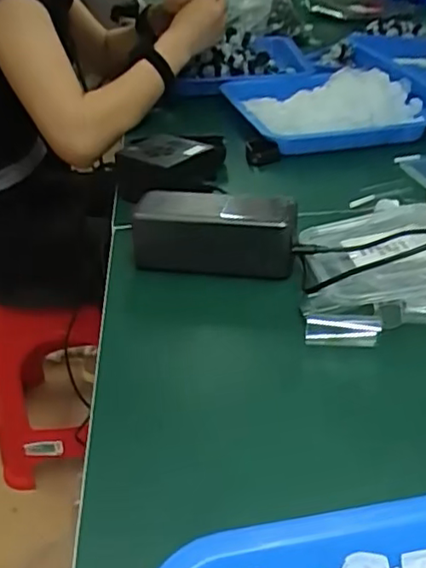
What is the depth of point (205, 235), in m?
0.48
